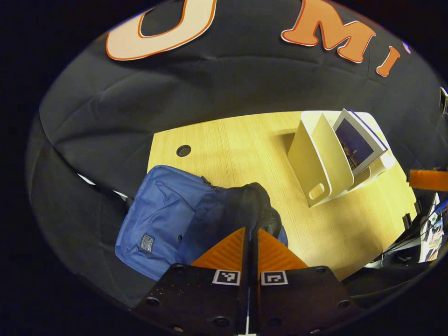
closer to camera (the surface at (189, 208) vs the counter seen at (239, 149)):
The surface at (189, 208).
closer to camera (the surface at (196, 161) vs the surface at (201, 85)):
The surface at (201, 85).
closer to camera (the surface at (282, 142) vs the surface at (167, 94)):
The surface at (167, 94).
